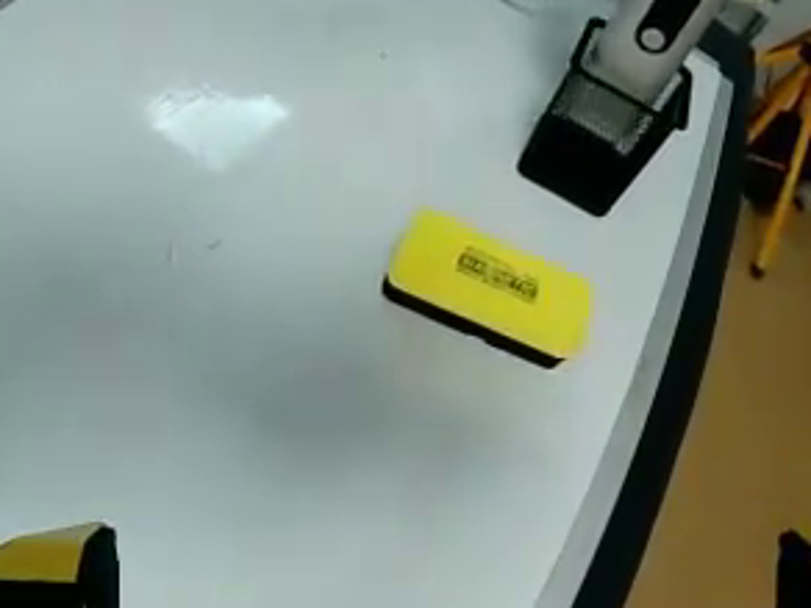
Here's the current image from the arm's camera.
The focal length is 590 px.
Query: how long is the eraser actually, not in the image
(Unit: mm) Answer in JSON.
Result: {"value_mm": 113}
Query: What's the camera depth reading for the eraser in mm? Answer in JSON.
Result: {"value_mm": 306}
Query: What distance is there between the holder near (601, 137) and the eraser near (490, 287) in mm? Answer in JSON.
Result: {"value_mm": 126}
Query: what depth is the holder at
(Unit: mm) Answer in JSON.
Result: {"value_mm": 349}
